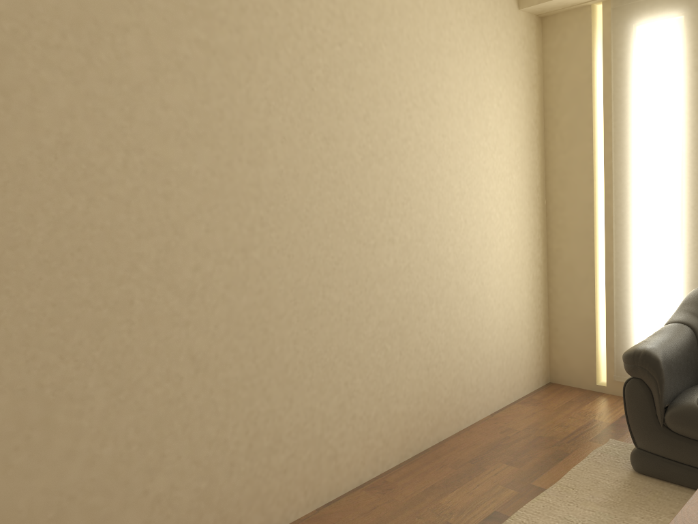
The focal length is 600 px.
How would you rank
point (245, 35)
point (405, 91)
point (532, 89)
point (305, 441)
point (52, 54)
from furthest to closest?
point (532, 89)
point (405, 91)
point (305, 441)
point (245, 35)
point (52, 54)

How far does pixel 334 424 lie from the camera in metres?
2.96

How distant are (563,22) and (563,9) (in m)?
0.10

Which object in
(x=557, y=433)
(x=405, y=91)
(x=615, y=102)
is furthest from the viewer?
(x=615, y=102)

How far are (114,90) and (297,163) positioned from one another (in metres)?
0.85

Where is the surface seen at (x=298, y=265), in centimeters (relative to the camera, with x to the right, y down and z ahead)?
(-23, 2, 276)

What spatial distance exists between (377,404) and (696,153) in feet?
7.84

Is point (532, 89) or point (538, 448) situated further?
point (532, 89)

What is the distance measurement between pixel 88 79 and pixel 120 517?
1.58 meters

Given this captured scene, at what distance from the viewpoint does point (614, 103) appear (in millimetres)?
3871

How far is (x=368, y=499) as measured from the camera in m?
2.97

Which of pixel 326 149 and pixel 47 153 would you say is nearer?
pixel 47 153

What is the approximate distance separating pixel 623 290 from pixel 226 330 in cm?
275

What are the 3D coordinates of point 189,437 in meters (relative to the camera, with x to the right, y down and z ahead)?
(-0.64, 0.70, 2.41)

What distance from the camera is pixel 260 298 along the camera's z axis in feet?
8.60

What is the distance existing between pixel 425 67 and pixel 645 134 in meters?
1.52

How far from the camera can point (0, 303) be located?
6.31 ft

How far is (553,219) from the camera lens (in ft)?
14.1

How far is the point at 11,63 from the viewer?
191 centimetres

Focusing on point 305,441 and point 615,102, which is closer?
point 305,441

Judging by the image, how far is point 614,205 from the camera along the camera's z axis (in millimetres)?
3952

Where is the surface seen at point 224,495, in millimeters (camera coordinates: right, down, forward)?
(-522, 980, 2539)

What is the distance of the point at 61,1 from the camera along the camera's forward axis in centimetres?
201
